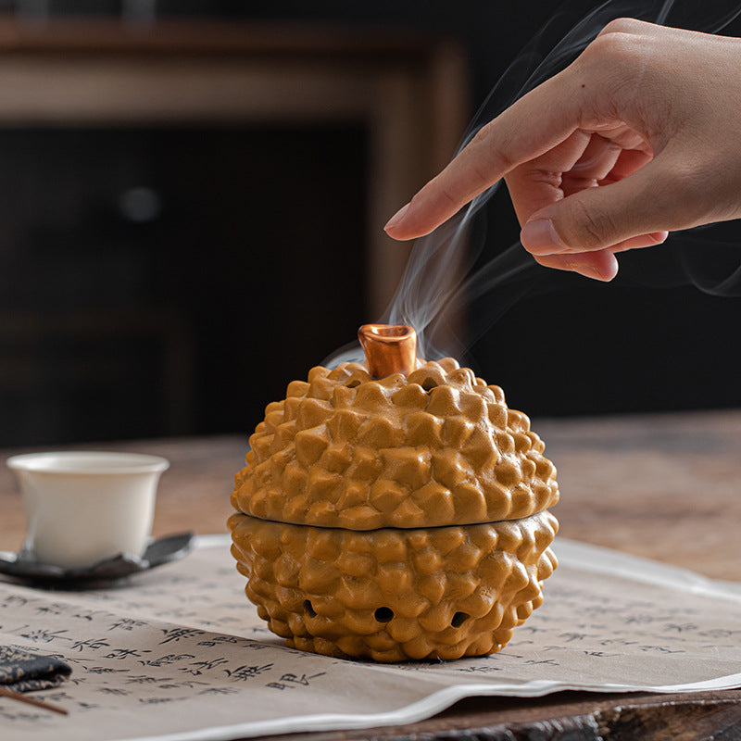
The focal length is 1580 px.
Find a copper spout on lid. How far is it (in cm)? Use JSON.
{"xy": [389, 348], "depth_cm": 49.6}
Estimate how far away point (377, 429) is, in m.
0.47
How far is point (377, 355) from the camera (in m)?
0.50
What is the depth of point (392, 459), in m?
0.47
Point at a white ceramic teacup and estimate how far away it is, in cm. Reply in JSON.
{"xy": [86, 504], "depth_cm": 60.2}
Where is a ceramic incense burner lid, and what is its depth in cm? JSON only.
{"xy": [394, 511], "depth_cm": 46.5}
